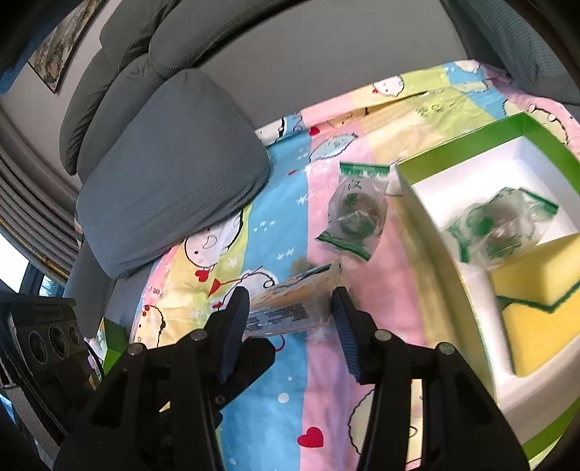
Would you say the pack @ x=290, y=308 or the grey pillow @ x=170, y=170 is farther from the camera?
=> The grey pillow is more distant.
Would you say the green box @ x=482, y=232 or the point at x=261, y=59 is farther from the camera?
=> The point at x=261, y=59 is more distant.
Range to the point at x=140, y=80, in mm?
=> 370 millimeters, roughly.
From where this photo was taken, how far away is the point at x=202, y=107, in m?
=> Depth: 0.346 meters.
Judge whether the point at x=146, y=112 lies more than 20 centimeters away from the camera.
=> Yep.
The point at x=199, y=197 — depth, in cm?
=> I'd estimate 38.7 centimeters.
